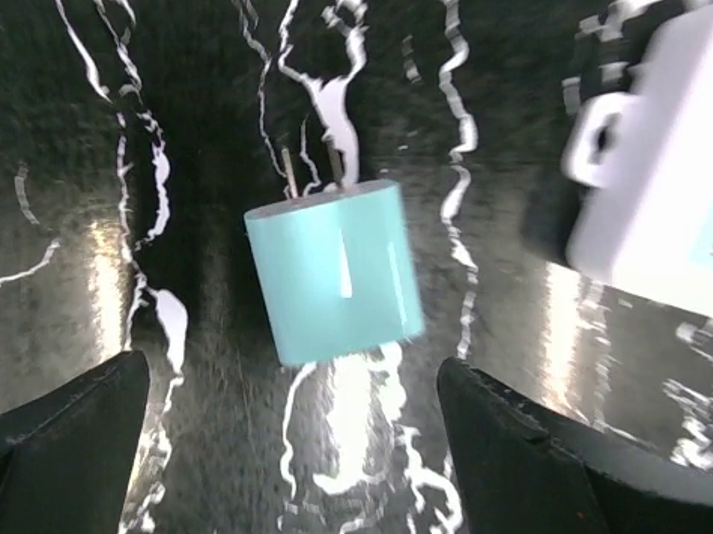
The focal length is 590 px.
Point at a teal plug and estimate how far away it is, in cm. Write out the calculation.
Pixel: (337, 291)
Edge pixels: (261, 291), (411, 256)
Size in pixels = √((411 - 261)² + (291 - 256)²) = 154 px
Physical size ≈ 4.2 cm
Distance = focal length · physical size / size in pixels = 590 · 4.2 / 154 = 16.1 cm
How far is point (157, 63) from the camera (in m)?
0.161
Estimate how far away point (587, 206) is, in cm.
18.0
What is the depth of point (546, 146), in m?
0.177
